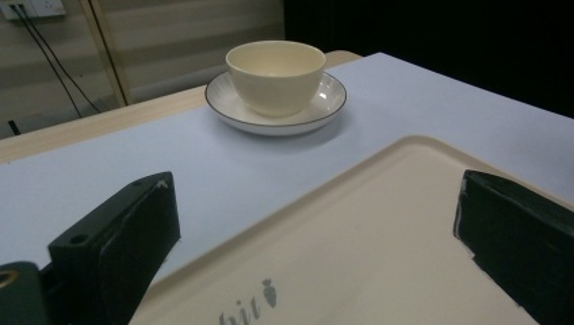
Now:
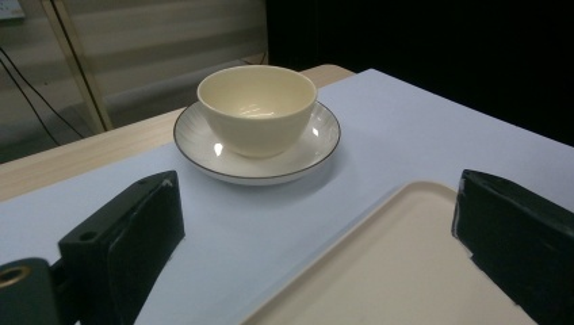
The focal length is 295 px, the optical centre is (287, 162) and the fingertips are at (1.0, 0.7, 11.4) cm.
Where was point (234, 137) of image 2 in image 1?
[256, 96]
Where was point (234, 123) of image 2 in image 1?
[256, 82]
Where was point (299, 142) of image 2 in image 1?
[309, 106]
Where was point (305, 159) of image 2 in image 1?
[314, 116]
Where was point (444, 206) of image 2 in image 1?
[437, 157]
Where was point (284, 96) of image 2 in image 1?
[298, 66]
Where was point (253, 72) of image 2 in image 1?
[272, 45]
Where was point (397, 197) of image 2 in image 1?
[394, 146]
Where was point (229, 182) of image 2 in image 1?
[250, 132]
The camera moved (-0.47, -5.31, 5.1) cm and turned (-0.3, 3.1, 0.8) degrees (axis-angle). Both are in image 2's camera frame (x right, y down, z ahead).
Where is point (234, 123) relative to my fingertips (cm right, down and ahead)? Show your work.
Match in image 1: (256, 82)
Lens distortion: small
Corrected for the turn = (256, 82) rotated by (0.3, -3.1, -0.8) degrees = (239, 80)
Disparity in y = 80 − 123 = -43 px
Pixels from centre = 80 − 162 = -82 px
Depth = (focal length × move down − pixels from centre × move ahead) ÷ disparity = (295 × (-5.31) − (-82) × 5.1) ÷ (-43) = (-1566.45 − (-418.2)) ÷ (-43) = -1148.25 ÷ (-43) = 26.7 cm
Right of the camera = (x − centre x) × depth ÷ focal length = (234 − 287) × 26.7 ÷ 295 = -4.8 cm
Down from the camera = (y − centre y) × depth ÷ focal length = (123 − 162) × 26.7 ÷ 295 = -3.5 cm
From the fingertips = (right, down, depth) − fingertips = (-4.8, -3.5, 26.7) − (1.0, 0.7, 11.4) = (-5.8, -4.2, 15.3) cm
Between the fingers? no
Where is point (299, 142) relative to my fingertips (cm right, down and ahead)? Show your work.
Match in image 1: (309, 106)
Lens distortion: small
Corrected for the turn = (309, 106) rotated by (0.3, -3.1, -0.8) degrees = (292, 104)
Disparity in y = 104 − 142 = -38 px
Pixels from centre = 104 − 162 = -58 px
Depth = (focal length × move down − pixels from centre × move ahead) ÷ disparity = (295 × (-5.31) − (-58) × 5.1) ÷ (-38) = (-1566.45 − (-295.8)) ÷ (-38) = -1270.65 ÷ (-38) = 33.4 cm
Right of the camera = (x − centre x) × depth ÷ focal length = (299 − 287) × 33.4 ÷ 295 = 1.4 cm
Down from the camera = (y − centre y) × depth ÷ focal length = (142 − 162) × 33.4 ÷ 295 = -2.3 cm
From the fingertips = (right, down, depth) − fingertips = (1.4, -2.3, 33.4) − (1.0, 0.7, 11.4) = (0.4, -3.0, 22.0) cm
Between the fingers? no
